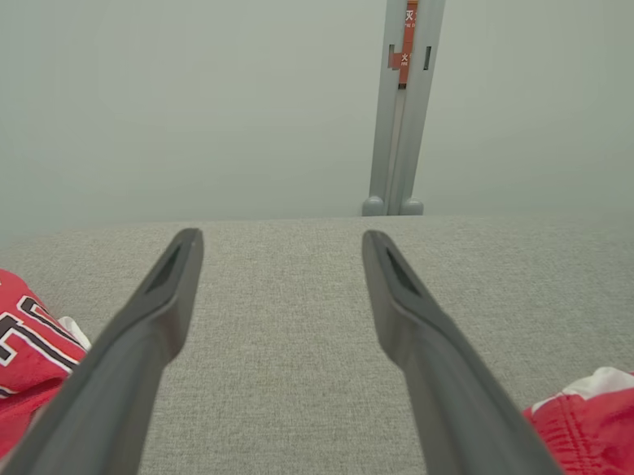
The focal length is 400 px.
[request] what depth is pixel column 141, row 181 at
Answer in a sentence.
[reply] Pixel column 141, row 181 has a depth from the camera of 67.9cm.
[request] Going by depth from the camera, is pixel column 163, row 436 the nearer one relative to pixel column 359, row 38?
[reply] Yes
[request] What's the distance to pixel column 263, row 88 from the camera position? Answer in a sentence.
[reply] The distance between the lens and pixel column 263, row 88 is 62.2cm.
